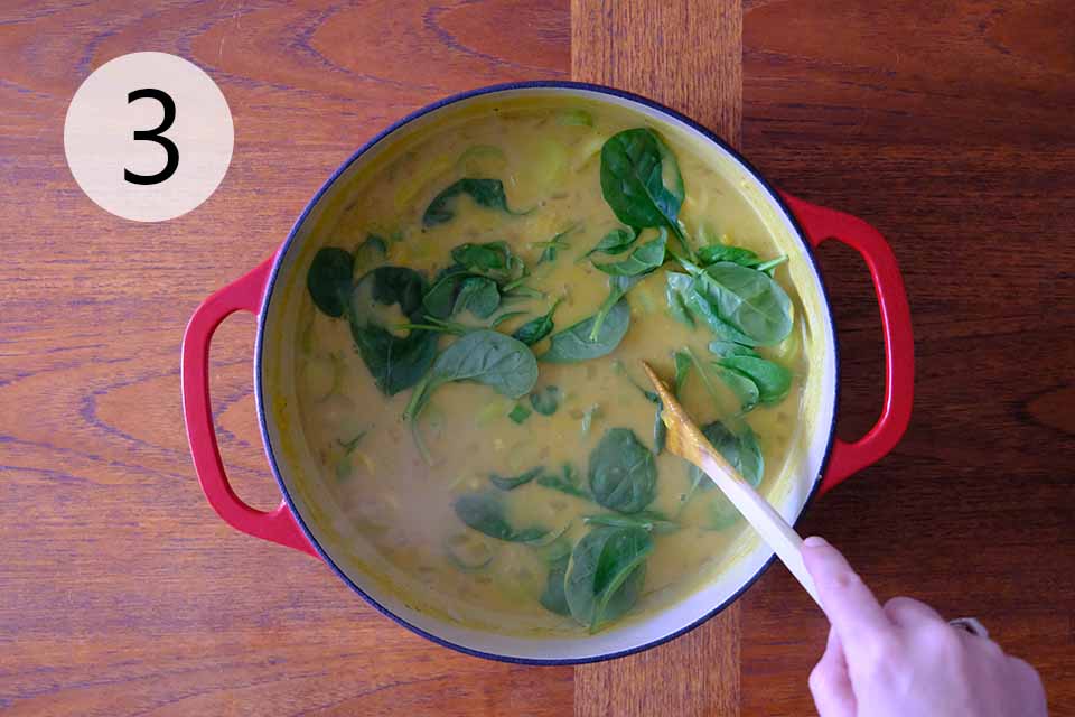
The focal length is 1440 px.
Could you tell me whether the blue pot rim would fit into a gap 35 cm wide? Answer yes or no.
yes
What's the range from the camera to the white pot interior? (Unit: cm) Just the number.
72.3
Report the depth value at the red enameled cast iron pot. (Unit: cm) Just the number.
71.1
